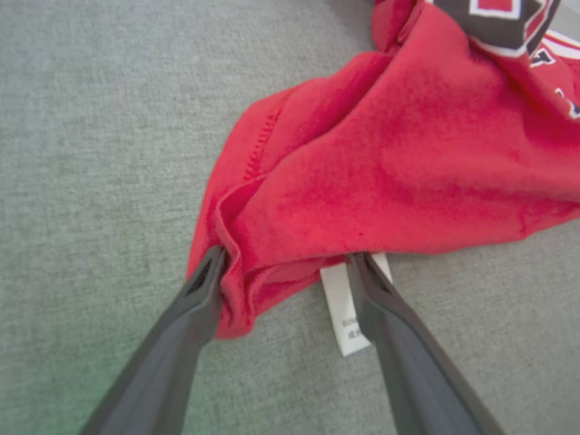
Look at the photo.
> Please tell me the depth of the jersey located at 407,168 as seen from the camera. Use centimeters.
Around 10.4 cm.
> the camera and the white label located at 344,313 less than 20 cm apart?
Yes.
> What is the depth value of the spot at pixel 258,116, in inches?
Around 4.2 in.
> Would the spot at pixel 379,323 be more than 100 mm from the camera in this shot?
No.
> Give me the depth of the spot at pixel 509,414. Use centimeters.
Around 12.1 cm.
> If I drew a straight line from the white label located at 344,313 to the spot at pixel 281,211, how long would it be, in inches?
Around 1.6 in.
